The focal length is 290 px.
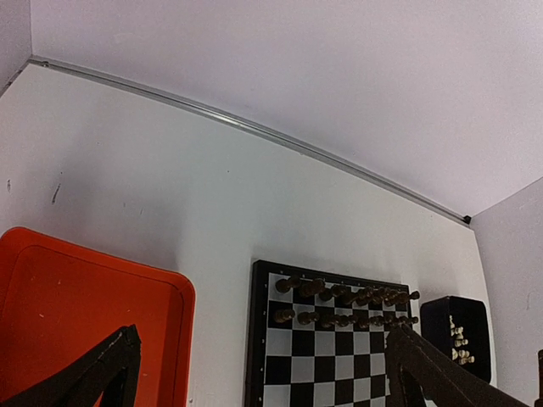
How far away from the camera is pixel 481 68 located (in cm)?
33.0

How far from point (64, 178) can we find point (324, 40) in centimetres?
36.7

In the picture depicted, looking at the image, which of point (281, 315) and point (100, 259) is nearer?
point (100, 259)

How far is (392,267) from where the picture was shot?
45.2 cm

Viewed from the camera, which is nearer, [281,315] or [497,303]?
[281,315]

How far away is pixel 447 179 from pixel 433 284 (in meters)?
0.26

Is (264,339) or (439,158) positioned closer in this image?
(264,339)

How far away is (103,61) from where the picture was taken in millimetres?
365

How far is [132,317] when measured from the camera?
0.25 m

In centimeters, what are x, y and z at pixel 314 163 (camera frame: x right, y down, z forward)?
(8.6, -5.7, 47.8)

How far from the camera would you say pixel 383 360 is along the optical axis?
0.34m

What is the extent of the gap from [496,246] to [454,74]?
57.8 centimetres

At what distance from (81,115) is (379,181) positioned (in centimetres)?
55.5

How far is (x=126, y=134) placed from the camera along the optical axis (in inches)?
13.35

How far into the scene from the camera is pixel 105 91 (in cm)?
35.1

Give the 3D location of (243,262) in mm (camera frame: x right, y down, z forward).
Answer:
(-24, 77, 333)

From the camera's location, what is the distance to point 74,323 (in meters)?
0.21

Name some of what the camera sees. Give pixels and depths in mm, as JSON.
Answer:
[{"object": "orange tray", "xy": [76, 314], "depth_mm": 221}]
